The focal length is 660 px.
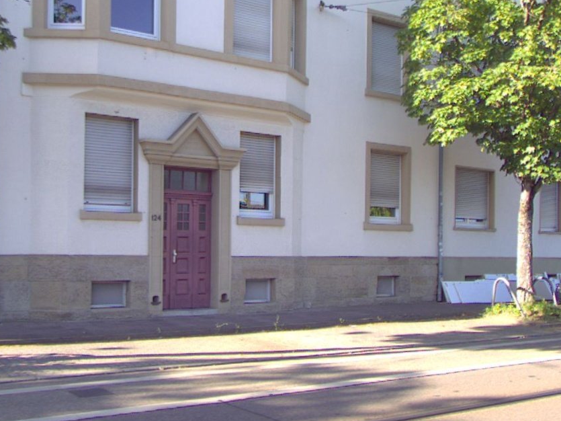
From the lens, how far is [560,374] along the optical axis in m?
8.62

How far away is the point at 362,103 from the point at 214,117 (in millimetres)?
4605

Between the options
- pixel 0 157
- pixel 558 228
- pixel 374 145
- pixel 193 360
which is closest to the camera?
pixel 193 360

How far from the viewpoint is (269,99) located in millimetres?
14023

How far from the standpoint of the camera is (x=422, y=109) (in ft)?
59.2

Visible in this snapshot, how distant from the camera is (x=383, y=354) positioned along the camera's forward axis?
10.1 meters

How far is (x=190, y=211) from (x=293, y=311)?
116 inches

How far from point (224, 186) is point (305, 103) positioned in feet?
10.6

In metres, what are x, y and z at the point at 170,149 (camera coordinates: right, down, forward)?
(-2.15, -1.15, 12.80)

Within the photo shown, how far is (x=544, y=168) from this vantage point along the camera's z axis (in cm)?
1531

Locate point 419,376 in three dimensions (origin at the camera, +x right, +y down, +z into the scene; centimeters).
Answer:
(161, 188, 801)

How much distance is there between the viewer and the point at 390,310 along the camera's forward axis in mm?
14760

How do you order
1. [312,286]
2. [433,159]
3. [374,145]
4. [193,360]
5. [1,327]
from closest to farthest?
1. [193,360]
2. [1,327]
3. [312,286]
4. [374,145]
5. [433,159]

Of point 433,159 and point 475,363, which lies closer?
point 475,363

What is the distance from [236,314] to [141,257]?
224 centimetres

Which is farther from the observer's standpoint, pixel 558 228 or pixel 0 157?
pixel 558 228

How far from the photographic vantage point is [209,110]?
13.5m

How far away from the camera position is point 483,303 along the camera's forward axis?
51.6 ft

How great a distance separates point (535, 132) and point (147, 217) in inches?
324

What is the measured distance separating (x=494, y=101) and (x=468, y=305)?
15.1 feet

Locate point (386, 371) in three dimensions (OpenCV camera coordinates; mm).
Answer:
(1265, 1894, 8270)

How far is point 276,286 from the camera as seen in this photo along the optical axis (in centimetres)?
1444

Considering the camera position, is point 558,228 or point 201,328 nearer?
point 201,328
